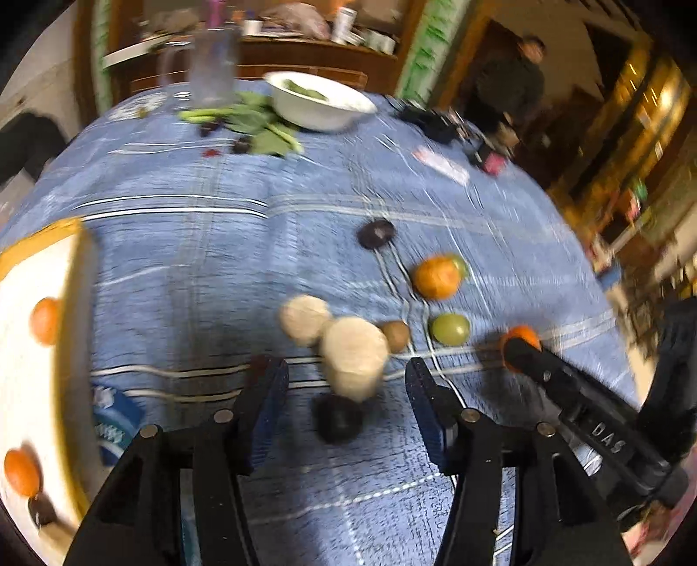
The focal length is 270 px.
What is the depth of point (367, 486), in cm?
11.8
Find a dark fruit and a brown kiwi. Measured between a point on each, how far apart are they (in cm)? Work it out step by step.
Dark fruit: pixel (338, 418), depth ≈ 12.2 cm
Brown kiwi: pixel (397, 336), depth ≈ 15.6 cm
Offset in the image plane ≈ 5.0 cm
Depth offset = 15.6 − 12.2 = 3.4 cm
Distance = √(offset in the image plane² + depth offset²) = √(5.0² + 3.4²) = 6.0 cm
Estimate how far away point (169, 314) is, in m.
0.14
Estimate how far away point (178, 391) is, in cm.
12.0
